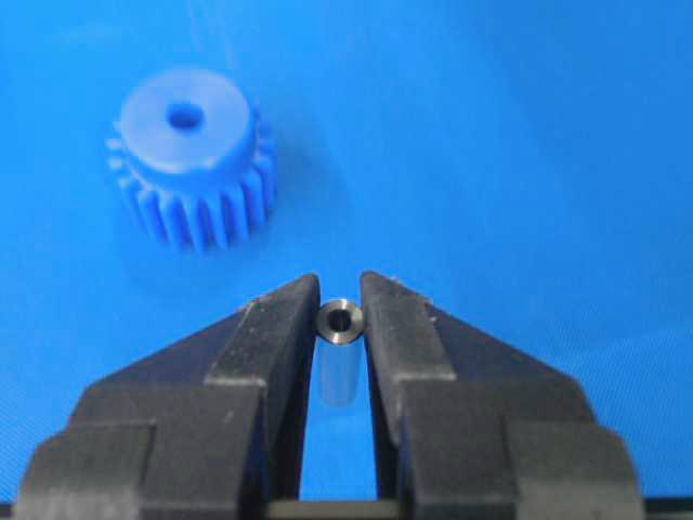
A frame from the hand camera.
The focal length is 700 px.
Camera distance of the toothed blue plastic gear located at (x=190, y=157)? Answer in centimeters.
It's about 25.3 cm away.

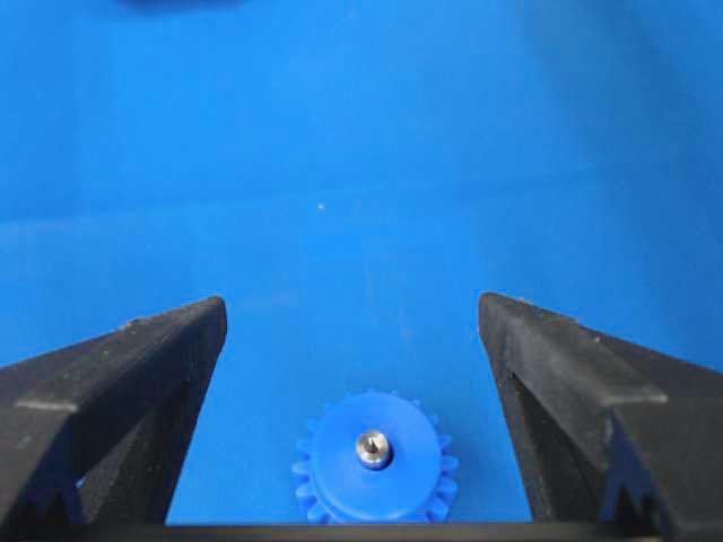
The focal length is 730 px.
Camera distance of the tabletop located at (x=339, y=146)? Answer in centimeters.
It's about 41.4 cm away.

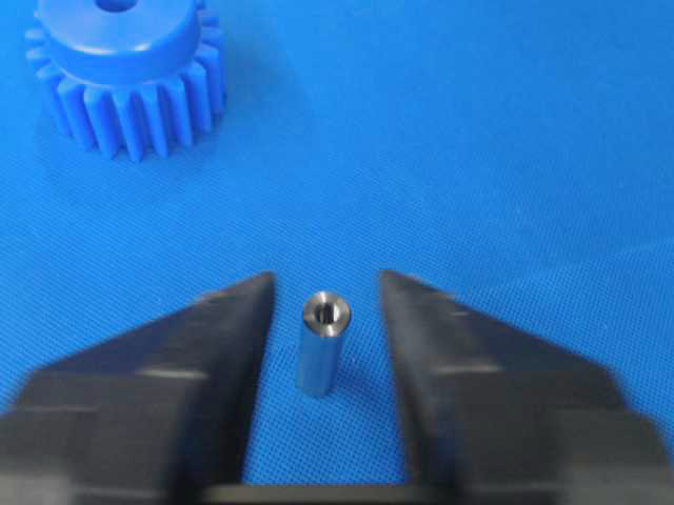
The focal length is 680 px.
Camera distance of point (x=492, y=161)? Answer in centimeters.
It's about 25.1 cm away.

